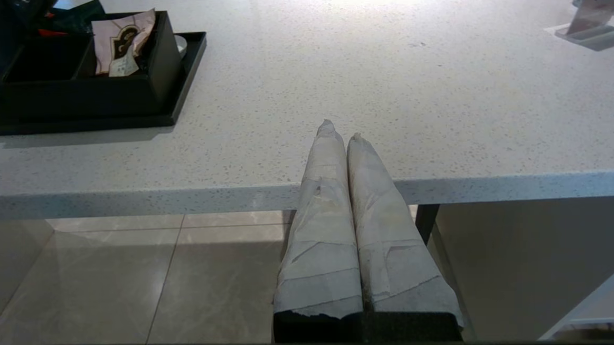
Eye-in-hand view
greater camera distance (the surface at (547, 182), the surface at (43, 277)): surface at (43, 277)
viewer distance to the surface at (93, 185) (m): 0.32
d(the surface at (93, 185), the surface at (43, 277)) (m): 1.23
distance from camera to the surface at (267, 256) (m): 1.24
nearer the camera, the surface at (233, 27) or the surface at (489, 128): surface at (489, 128)
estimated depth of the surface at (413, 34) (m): 0.52
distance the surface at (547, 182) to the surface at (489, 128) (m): 0.08
